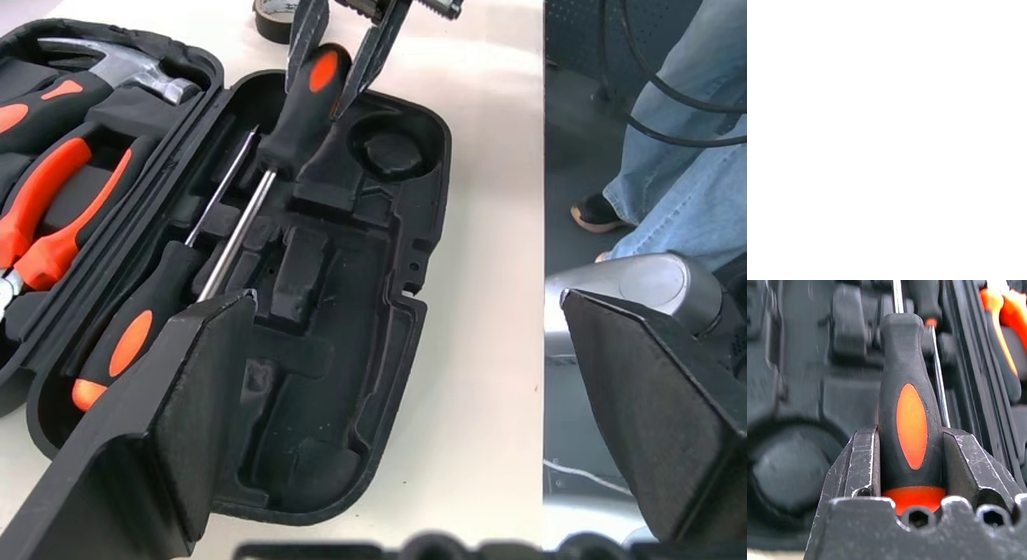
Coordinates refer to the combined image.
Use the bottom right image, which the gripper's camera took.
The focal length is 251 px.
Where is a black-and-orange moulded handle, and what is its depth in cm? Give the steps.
Location: (905, 418)
Edge pixels: (879, 415), (938, 412)
Apparent size = √((938 - 879)² + (415 - 412)²) = 59 px
Actual size ≈ 2.2 cm
Distance from the camera = focal length × actual size / apparent size = 251 × 2.2 / 59 = 9.4 cm
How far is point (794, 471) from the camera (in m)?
0.113
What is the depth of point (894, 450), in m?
0.083
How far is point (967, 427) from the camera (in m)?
0.147
